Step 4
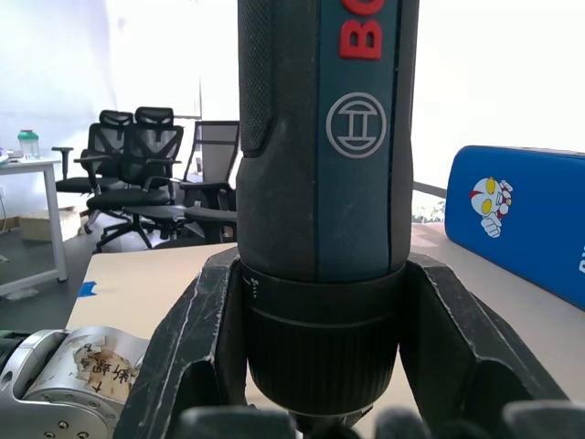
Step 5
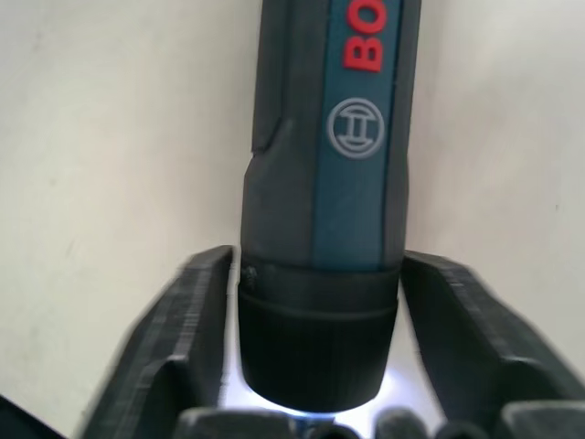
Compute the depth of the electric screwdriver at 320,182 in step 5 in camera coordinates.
3 in

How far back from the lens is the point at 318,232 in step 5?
3 in

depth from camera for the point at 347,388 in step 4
3 in

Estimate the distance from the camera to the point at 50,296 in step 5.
5 in

